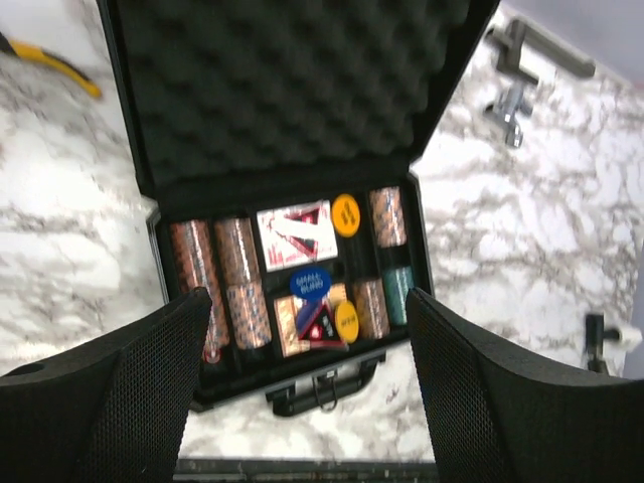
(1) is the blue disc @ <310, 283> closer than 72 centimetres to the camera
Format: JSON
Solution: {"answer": true}
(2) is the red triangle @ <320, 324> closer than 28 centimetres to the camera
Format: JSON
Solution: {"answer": false}
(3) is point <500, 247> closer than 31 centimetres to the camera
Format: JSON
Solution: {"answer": false}
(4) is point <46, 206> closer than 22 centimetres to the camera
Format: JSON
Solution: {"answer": false}
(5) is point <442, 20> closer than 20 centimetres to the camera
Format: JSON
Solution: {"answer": false}
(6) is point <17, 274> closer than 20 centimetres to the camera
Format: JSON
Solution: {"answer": false}
